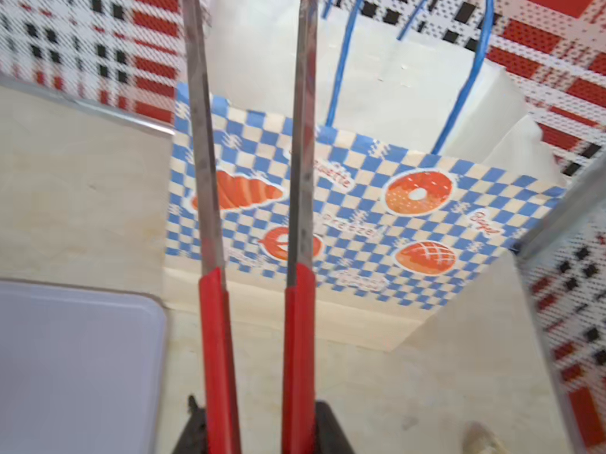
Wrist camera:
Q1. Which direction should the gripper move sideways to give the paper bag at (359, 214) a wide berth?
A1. left

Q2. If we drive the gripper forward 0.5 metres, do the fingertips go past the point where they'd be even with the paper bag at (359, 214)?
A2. yep

